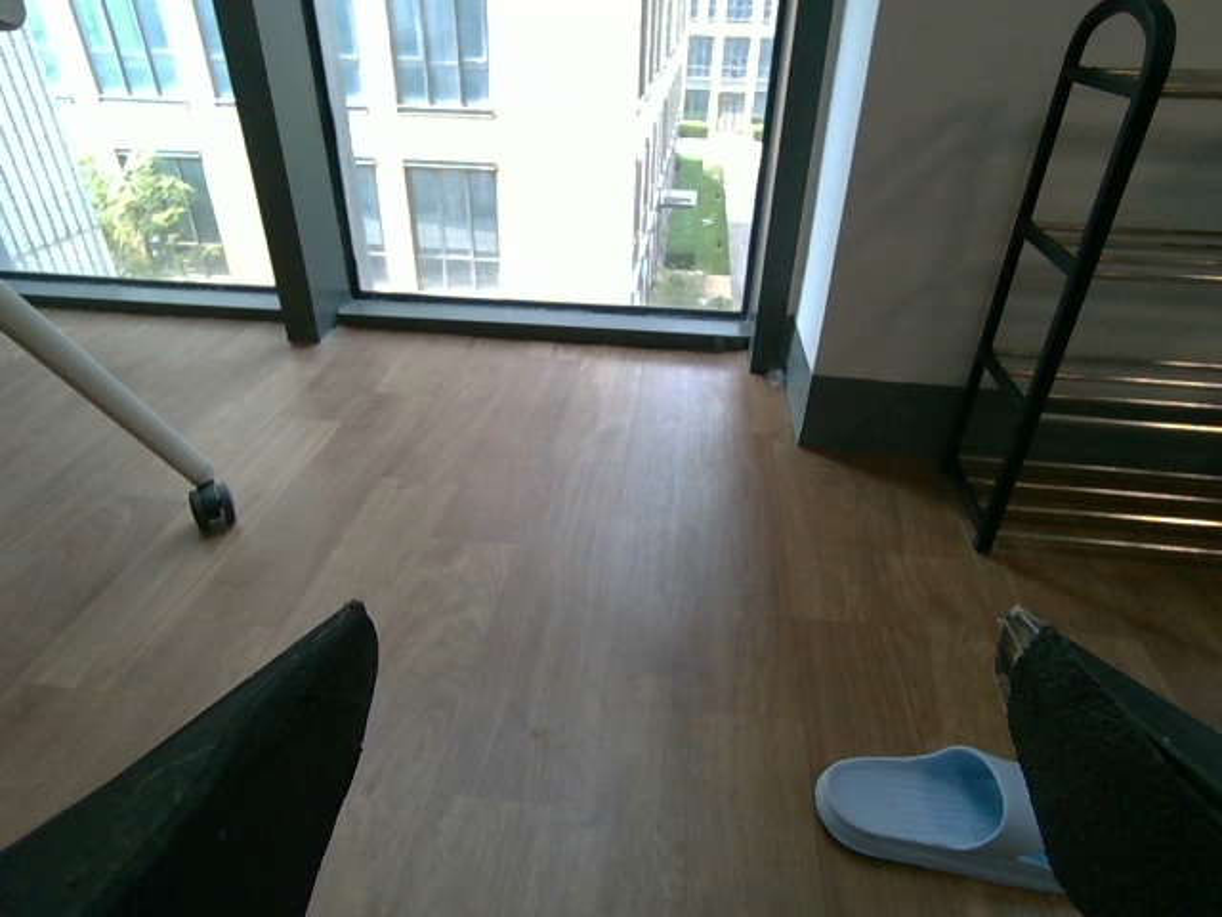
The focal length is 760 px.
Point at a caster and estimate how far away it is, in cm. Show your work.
Pixel: (214, 514)
Edge pixels: (205, 483), (220, 530)
Size in pixels = √((220 - 205)² + (530 - 483)²) = 49 px
Real size ≈ 6.0 cm
Depth = focal length × real size / size in pixels = 760 × 6.0 / 49 = 93.1 cm
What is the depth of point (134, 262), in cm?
169.7
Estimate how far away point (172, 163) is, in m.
1.574
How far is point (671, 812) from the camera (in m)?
0.606
